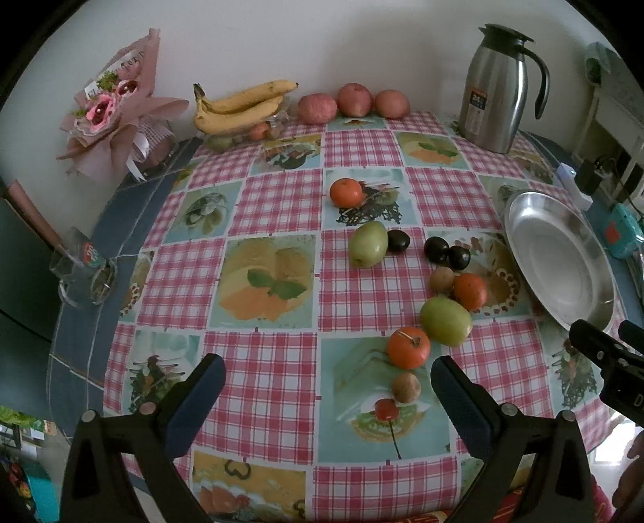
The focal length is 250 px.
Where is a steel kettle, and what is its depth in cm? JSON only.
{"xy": [481, 118], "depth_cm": 31.6}
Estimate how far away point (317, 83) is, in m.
0.405
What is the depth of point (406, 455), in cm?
16.2
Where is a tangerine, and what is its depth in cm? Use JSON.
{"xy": [345, 193], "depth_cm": 28.0}
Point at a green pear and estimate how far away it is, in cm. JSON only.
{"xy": [367, 244], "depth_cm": 23.3}
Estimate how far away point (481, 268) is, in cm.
24.4
